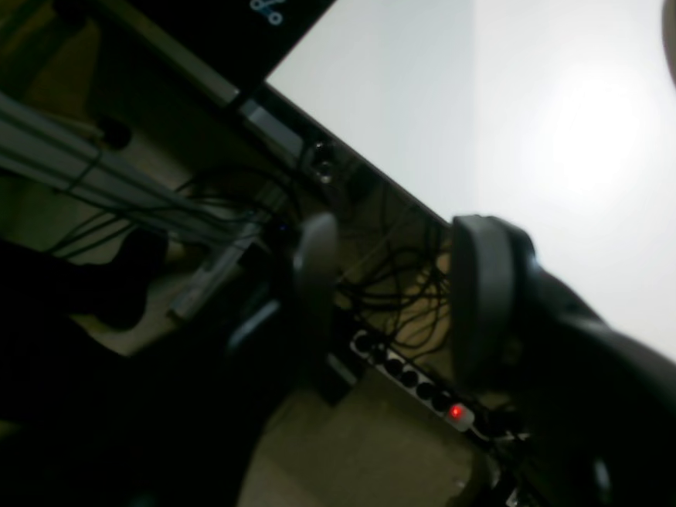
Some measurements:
Depth of the surface at (7, 233) minus depth of the surface at (474, 137), in centimeters?
94.0
Depth of the red light seen at (456, 411) minus depth of the aluminium rail seen at (11, 140), in centimeters?
41.7
Depth of the surface at (377, 264) minus depth of the surface at (363, 139), in centimeters?
72.8
Depth of the surface at (181, 131) minus depth of the surface at (405, 284), in centimeters?
17.0
If I'm looking through this camera, how far away is the surface at (290, 220), in centimeters?
102.4
Not the pixel distance, the real one: how far is the surface at (377, 264) from the red light seen at (456, 411), in centimeters?
37.6
How far are the surface at (363, 139) and the aluminium rail seen at (11, 140) from each other, in centimeters?
34.7
